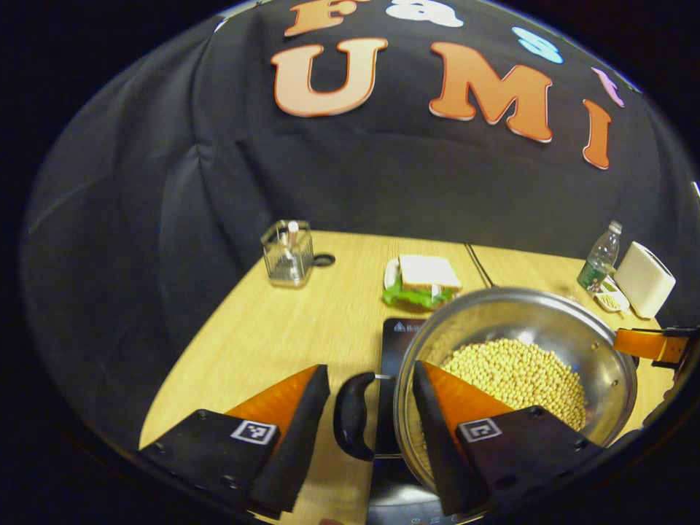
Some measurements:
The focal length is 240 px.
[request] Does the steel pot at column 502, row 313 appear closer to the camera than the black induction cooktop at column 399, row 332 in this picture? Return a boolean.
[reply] True
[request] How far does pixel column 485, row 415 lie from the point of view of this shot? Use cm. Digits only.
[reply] 6.7
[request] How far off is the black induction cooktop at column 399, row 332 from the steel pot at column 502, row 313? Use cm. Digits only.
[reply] 13.0
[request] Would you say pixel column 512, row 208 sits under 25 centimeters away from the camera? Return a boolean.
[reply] False
